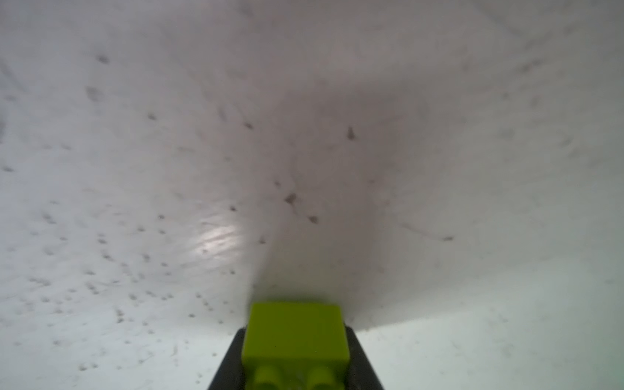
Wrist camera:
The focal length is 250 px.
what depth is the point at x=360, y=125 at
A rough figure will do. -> Approx. 7 cm
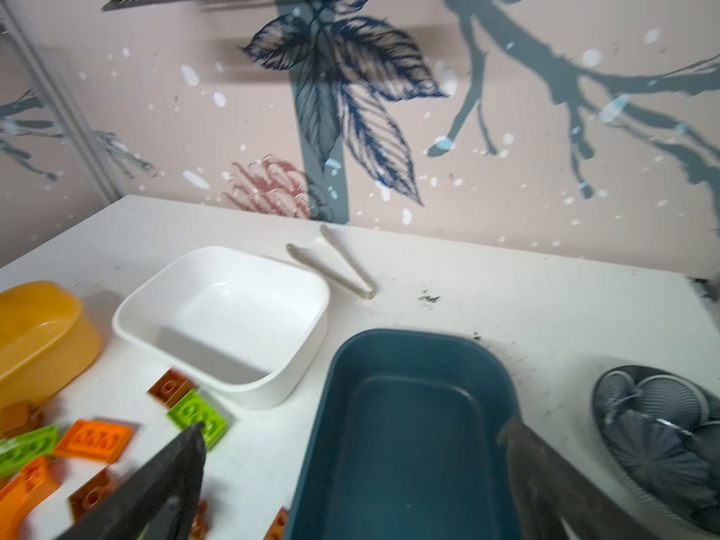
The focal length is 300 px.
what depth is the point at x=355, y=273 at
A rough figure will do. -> Approx. 48 cm
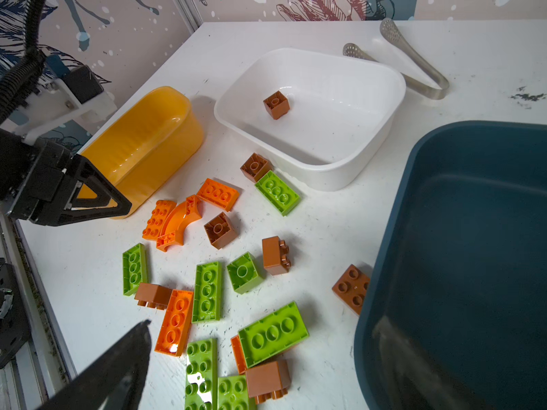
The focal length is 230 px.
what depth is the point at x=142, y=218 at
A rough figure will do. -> Approx. 39 cm
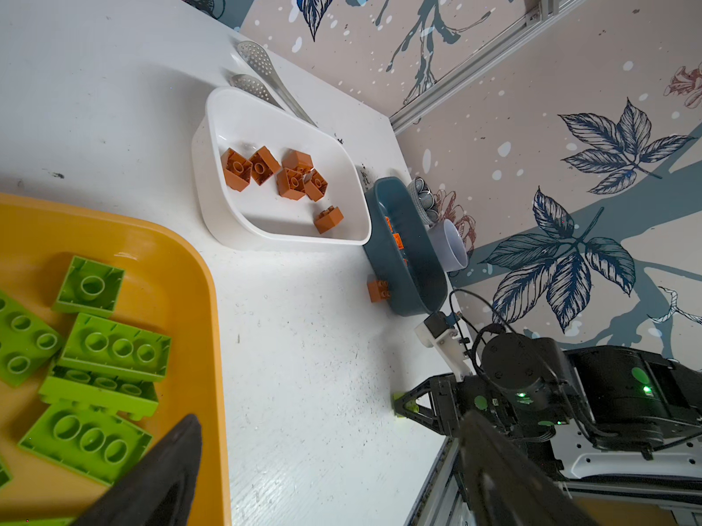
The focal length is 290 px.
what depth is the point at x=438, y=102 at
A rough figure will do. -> Approx. 86 cm
